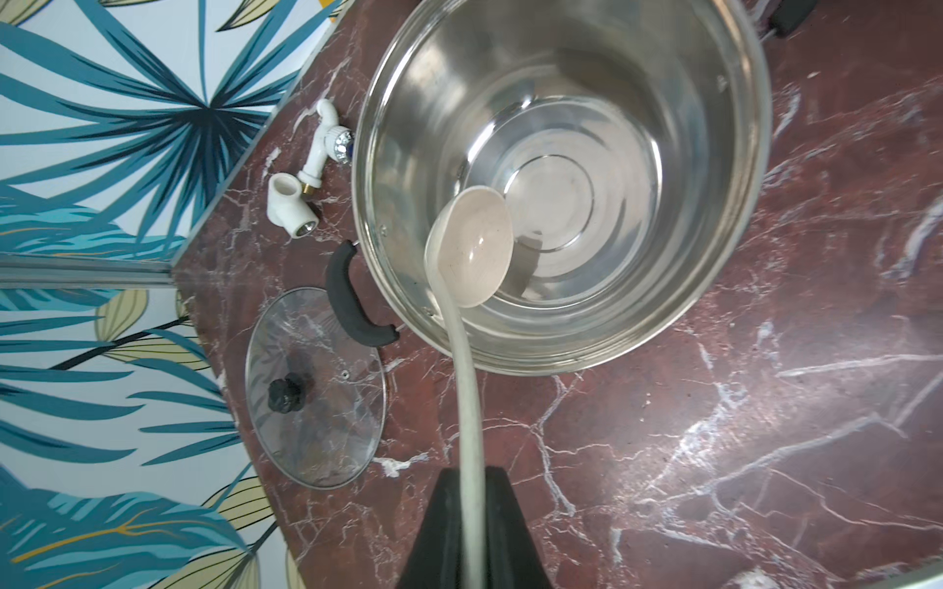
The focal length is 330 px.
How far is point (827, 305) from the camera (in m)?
0.243
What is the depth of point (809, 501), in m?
0.248
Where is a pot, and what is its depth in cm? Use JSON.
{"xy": [597, 107], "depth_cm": 29.4}
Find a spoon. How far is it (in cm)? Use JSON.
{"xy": [469, 246], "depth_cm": 25.8}
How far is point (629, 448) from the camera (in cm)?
29.4
